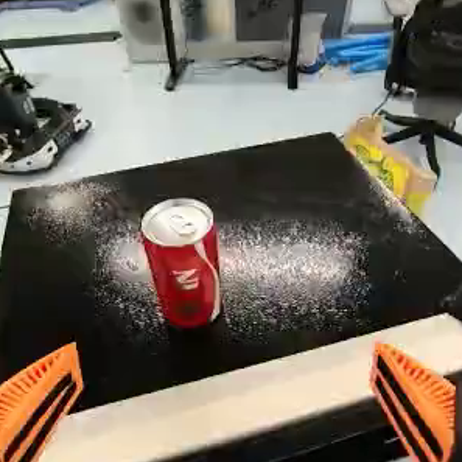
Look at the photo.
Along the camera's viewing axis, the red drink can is 0.274 m out.
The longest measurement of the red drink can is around 0.110 m.
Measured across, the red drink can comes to 0.050 m.
